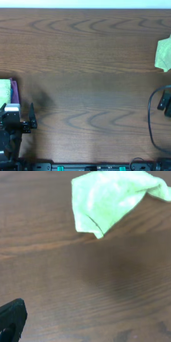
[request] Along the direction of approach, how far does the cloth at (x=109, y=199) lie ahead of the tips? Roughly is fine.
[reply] Around 0.28 meters.
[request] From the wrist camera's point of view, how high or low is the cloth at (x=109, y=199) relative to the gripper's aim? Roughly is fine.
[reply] Up: 0.04 meters.
